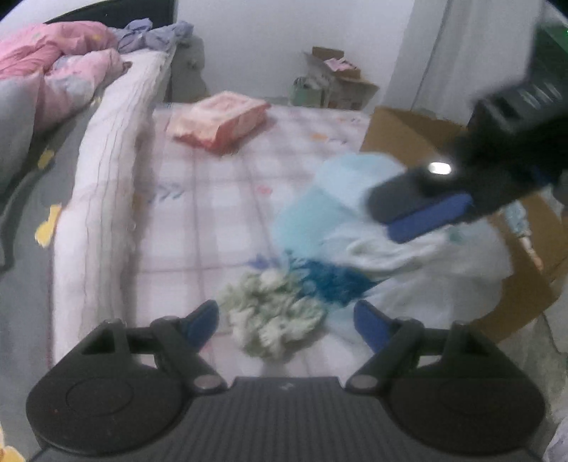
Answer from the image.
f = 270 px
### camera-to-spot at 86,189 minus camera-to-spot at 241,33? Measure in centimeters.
-114.4 centimeters.

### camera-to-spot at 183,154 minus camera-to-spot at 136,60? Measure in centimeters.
-38.1 centimeters.

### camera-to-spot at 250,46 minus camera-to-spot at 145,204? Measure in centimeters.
117.4 centimeters.

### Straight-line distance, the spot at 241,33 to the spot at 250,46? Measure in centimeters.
12.5 centimeters.

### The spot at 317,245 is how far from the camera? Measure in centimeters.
24.7 centimeters.

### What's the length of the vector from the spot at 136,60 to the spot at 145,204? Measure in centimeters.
94.4 centimeters.

